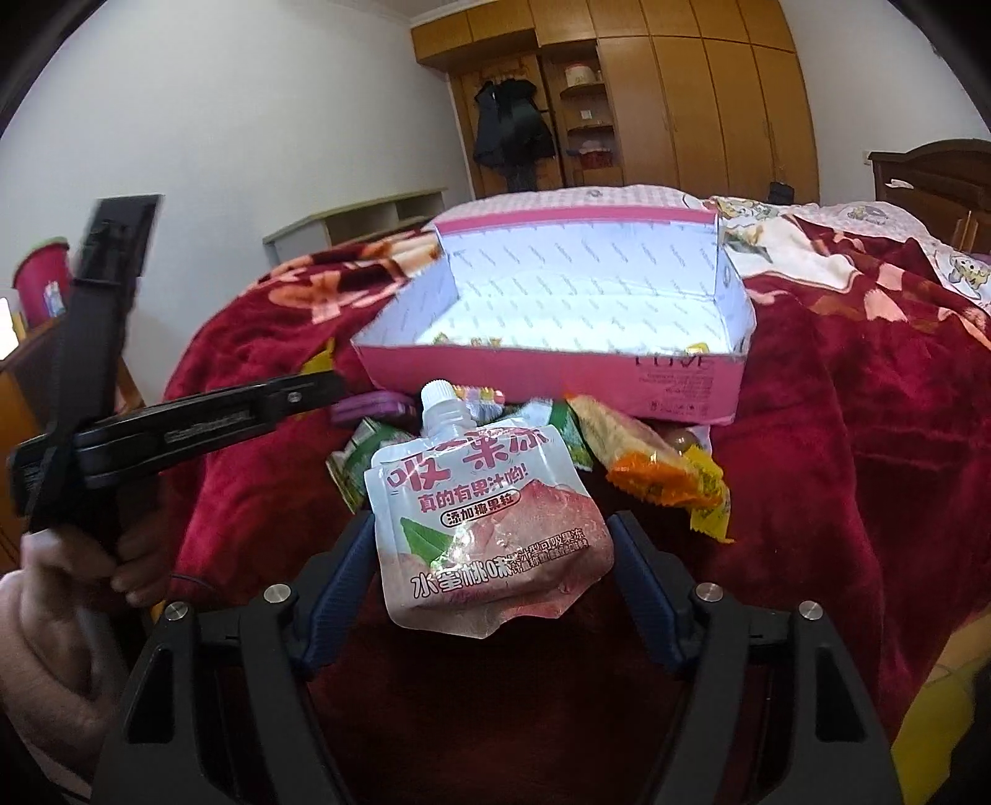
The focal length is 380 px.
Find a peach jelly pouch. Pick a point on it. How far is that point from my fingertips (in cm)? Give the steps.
Where the fingertips would meet: at (500, 520), depth ≈ 12.9 cm
Peach jelly pouch: at (490, 527), depth ≈ 10.8 cm
Ahead = object depth - fingertip depth = 10.8 - 12.9 = -2.1 cm
Right of the fingertips ≈ -0.3 cm
Down from the fingertips ≈ -0.4 cm
Distance = sqrt(ahead^2 + right^2 + down^2) = sqrt((-2.1)^2 + (-0.3)^2 + (-0.4)^2) = 2.2 cm
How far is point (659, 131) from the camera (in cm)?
200.7
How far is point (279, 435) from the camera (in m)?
0.293
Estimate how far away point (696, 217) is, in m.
0.248
